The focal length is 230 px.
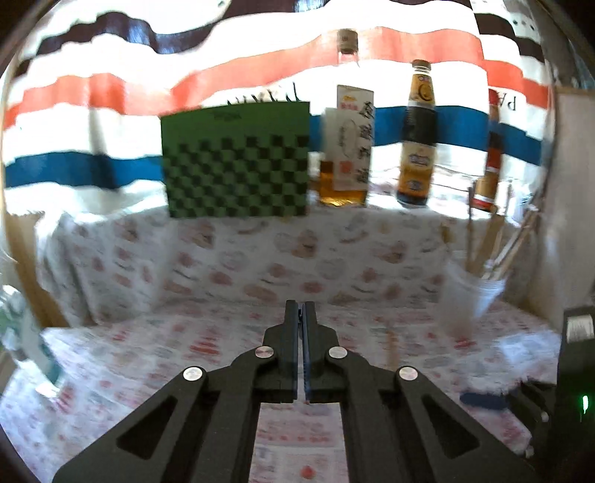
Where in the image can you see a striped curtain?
(93, 112)

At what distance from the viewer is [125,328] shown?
0.942ft

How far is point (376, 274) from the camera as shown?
0.323 meters

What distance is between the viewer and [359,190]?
0.293m

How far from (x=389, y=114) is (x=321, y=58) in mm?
133

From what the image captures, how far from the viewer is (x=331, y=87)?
0.749 ft

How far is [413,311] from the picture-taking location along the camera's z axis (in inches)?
12.50

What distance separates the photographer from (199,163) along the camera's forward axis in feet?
0.744

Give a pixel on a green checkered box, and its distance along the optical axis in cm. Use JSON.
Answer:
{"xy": [238, 160], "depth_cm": 22.8}

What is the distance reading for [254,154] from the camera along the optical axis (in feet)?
0.741

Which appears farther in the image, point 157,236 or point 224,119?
point 157,236

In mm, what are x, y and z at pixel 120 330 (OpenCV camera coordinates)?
(-295, 138, 282)

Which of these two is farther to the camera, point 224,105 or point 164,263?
point 164,263

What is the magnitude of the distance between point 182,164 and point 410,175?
31.5 cm

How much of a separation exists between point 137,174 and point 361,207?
34.2 cm

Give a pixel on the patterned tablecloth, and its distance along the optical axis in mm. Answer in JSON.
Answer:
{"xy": [149, 353], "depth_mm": 231}

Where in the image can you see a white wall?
[573,208]

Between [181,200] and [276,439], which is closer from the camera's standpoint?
[276,439]

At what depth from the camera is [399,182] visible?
0.328 metres

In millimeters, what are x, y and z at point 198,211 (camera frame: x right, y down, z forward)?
(-117, -44, 254)

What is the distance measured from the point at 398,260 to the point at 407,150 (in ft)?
0.554
